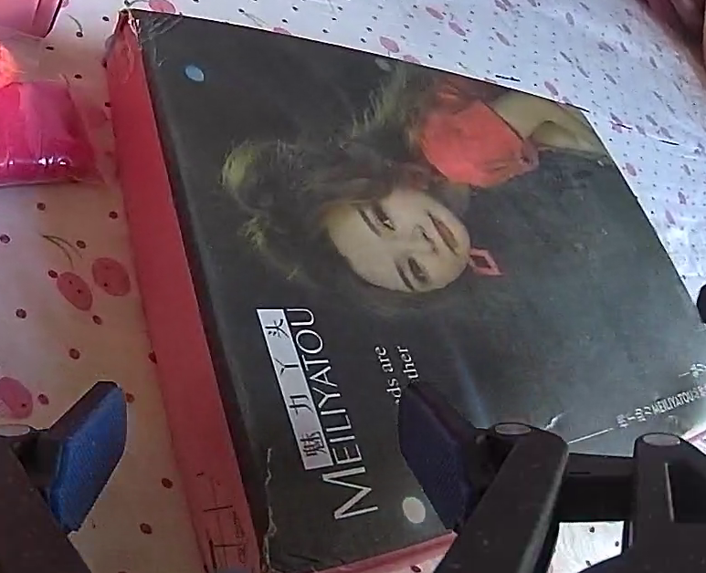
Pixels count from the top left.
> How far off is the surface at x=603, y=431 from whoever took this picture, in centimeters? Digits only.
23.6
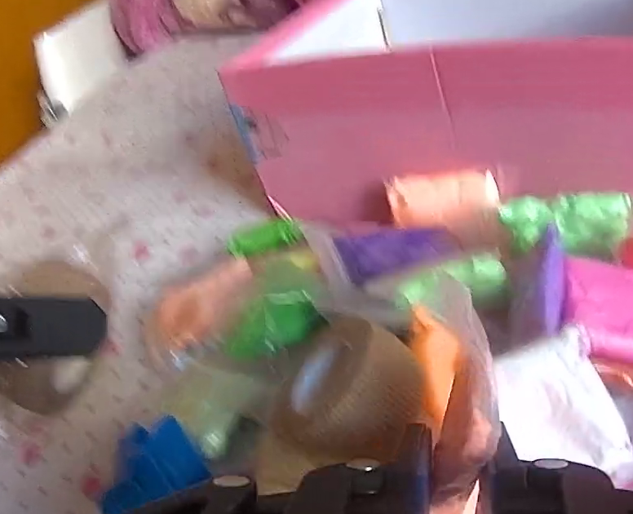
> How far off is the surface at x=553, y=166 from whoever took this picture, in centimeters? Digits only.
26.1
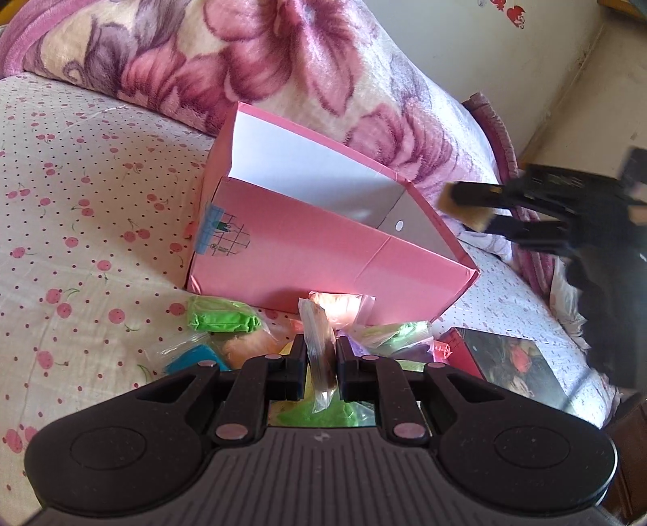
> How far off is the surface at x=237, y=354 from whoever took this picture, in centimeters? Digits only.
18.9
